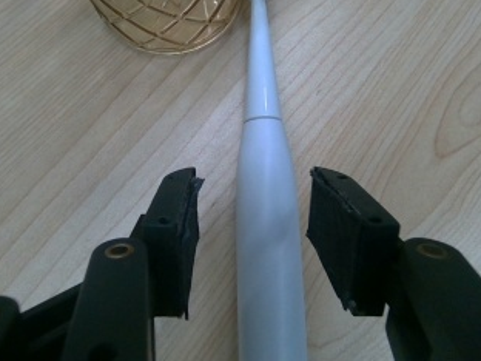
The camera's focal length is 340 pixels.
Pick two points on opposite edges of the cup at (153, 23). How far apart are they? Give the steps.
Physical size ≈ 5.6 cm
Endpoints: (105, 23), (232, 23)
Size in pixels = 232 - 105 = 127 px
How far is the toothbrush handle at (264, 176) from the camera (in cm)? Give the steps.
Physical size ≈ 2.2 cm
Endpoints: (238, 177), (293, 175)
Size in pixels = sqrt((293 - 238)^2 + (177 - 175)^2) = 55 px
Depth = focal length * physical size / size in pixels = 340 * 2.2 / 55 = 13.6 cm
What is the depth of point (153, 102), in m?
0.154
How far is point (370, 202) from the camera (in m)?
0.079
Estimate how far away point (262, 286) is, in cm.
12.3
